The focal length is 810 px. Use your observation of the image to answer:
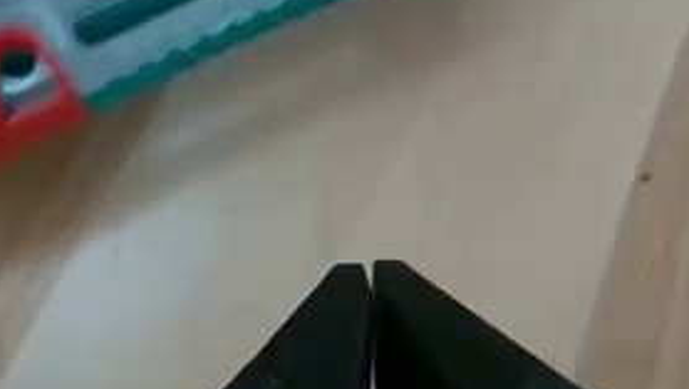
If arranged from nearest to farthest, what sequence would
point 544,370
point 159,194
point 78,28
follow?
point 544,370 → point 78,28 → point 159,194

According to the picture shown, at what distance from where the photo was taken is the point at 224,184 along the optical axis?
0.150 metres

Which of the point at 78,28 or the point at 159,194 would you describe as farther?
the point at 159,194

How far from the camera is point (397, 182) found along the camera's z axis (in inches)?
6.02

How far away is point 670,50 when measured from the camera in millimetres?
165

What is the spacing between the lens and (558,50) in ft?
0.533

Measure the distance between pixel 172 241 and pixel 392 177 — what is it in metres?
0.043

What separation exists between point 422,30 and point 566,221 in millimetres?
46

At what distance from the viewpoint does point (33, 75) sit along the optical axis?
0.374 feet

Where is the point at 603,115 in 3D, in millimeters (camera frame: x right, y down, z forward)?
(51, -16, 160)

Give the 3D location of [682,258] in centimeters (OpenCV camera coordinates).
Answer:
(6.3, 1.2, 15.5)

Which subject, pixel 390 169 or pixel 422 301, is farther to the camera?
pixel 390 169

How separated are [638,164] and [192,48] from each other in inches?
3.52

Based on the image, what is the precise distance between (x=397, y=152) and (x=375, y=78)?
0.051 feet

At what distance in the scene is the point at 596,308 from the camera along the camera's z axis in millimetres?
151

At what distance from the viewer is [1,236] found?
0.471 feet

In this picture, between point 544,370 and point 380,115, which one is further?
point 380,115

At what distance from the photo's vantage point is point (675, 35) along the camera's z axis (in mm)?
166

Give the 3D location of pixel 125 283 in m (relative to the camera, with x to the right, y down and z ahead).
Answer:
(-0.040, 0.016, 0.144)

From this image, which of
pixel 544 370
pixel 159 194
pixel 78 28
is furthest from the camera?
pixel 159 194

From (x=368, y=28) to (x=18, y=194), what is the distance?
7.4 cm

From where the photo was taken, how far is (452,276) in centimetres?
15.0

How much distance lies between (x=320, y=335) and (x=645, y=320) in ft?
0.299
